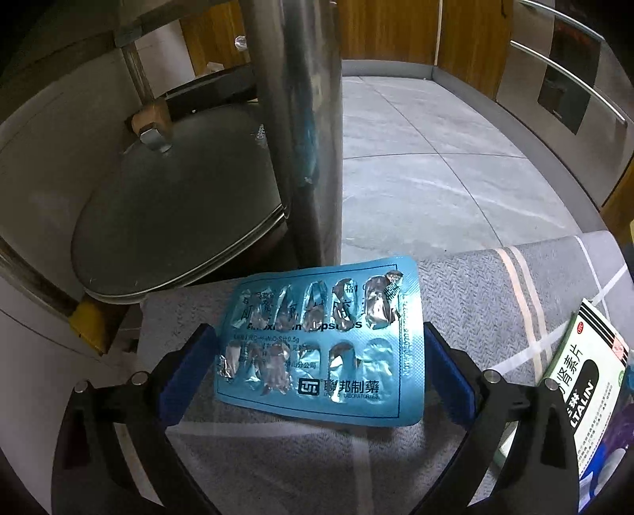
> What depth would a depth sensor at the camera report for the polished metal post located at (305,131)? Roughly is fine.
0.09m
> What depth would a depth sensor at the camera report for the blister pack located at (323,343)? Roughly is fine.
0.10m
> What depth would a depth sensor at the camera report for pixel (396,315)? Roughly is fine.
0.09m
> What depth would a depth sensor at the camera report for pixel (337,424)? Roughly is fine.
0.09m
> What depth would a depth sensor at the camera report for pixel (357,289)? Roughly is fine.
0.11m
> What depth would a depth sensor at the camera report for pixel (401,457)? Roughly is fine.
0.08m
